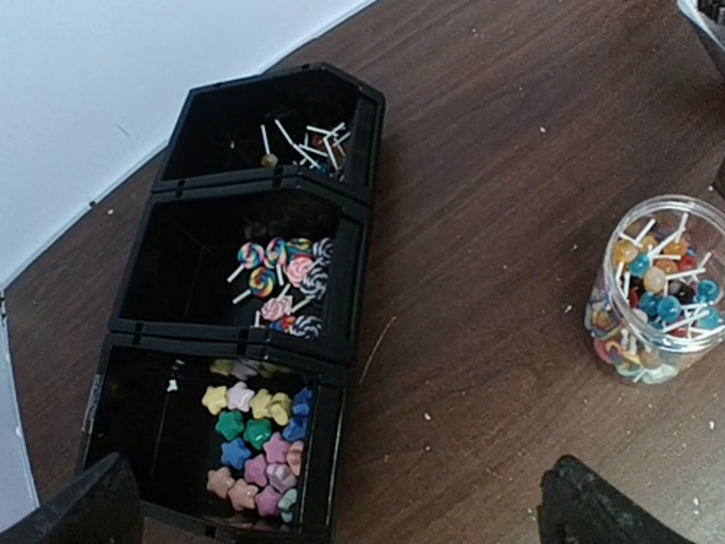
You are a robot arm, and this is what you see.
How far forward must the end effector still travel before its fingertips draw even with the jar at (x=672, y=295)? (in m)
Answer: 0.136m
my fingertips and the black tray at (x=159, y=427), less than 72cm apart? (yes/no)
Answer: yes
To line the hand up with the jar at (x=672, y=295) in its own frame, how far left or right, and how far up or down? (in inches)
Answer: 7.4in right and 1.5in down
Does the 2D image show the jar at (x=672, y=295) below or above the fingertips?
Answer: above
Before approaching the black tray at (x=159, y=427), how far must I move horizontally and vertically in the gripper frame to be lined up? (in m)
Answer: 0.149m left and 0.205m down
